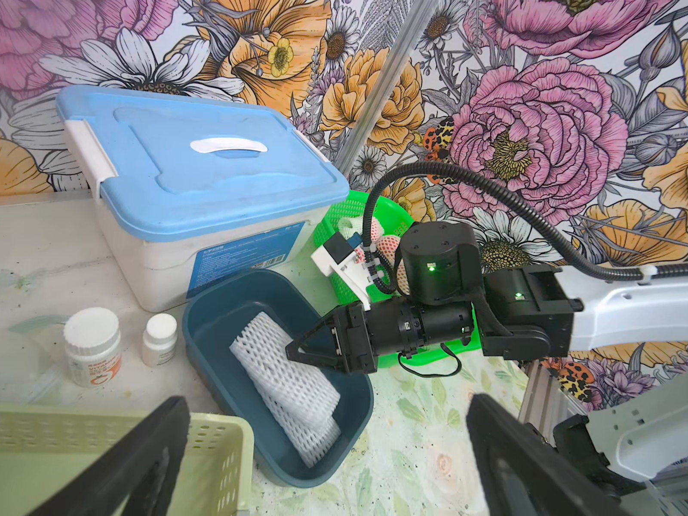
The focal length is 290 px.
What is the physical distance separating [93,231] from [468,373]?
0.687 metres

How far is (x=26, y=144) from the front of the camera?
38.3 cm

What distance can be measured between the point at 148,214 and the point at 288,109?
497 mm

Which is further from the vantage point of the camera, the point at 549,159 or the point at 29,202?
the point at 549,159

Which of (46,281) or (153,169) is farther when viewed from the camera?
(46,281)

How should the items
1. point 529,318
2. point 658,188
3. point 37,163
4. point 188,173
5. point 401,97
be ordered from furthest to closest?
point 401,97 > point 658,188 > point 37,163 > point 188,173 > point 529,318

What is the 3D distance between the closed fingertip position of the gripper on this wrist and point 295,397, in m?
0.281

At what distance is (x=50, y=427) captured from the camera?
0.228 meters

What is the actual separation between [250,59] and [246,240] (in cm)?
35.0

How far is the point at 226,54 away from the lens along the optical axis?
0.483 metres

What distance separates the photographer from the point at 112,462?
0.066 m

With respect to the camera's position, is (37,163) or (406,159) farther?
(406,159)

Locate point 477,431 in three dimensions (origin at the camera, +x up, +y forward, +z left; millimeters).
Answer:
(-51, 95, -42)

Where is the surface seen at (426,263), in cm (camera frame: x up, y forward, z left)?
(-0.4, 26.5, -7.3)

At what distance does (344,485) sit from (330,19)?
742 millimetres

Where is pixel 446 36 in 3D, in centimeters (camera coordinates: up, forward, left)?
(49.9, 69.3, -24.5)

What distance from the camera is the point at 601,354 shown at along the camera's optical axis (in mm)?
662

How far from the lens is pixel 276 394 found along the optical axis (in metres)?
0.352

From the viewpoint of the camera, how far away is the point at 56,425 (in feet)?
0.748

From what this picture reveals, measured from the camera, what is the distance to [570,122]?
597 mm

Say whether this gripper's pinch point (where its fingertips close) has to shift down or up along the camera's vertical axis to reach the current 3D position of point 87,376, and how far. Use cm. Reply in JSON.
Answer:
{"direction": "down", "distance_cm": 6.4}

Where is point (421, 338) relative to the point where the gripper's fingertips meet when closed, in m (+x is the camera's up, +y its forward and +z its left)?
(-0.028, 0.202, -0.081)

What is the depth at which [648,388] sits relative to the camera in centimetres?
62.8

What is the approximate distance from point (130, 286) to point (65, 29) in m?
0.307

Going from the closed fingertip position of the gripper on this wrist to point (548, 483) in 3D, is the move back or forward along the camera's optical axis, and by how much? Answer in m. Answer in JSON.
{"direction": "back", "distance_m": 0.030}

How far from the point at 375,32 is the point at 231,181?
571 mm

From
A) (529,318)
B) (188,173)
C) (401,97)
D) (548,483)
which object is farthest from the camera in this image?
(401,97)
